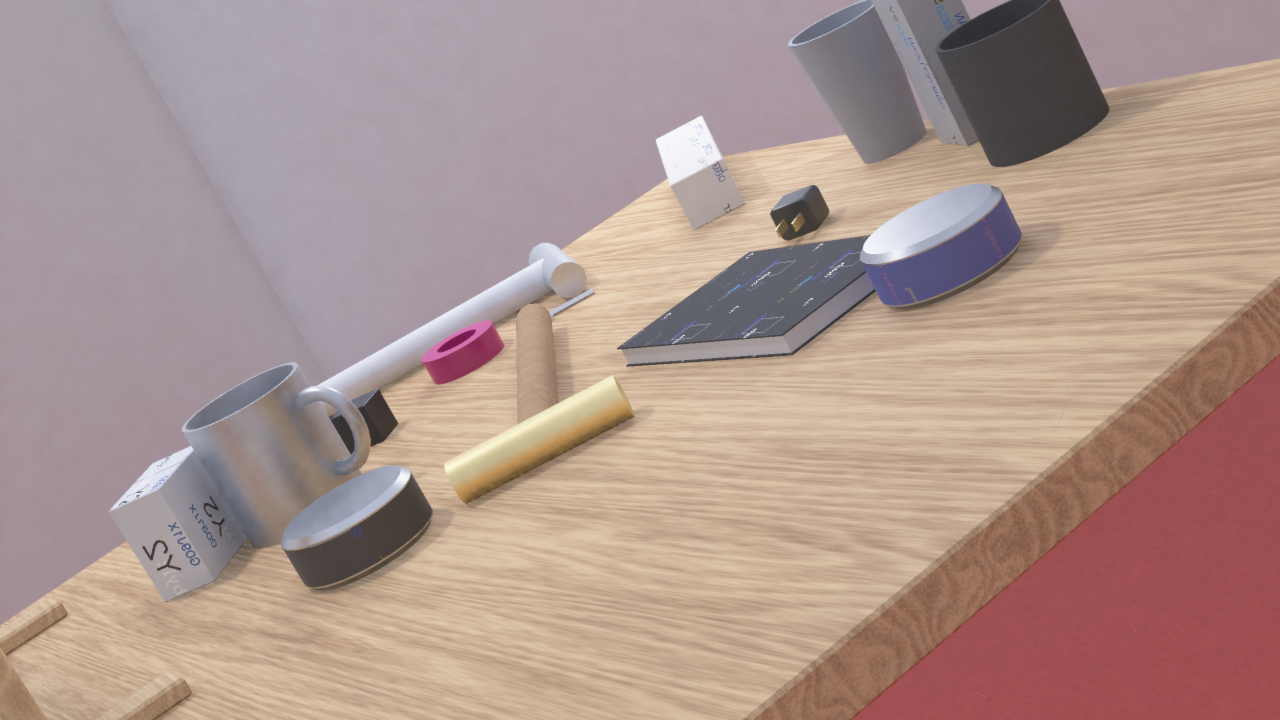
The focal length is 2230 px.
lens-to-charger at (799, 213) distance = 5ft.
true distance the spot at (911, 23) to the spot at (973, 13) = 11ft.
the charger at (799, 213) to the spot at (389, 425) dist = 1ft.
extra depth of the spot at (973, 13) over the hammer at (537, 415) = 11ft.
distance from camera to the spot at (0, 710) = 4ft.
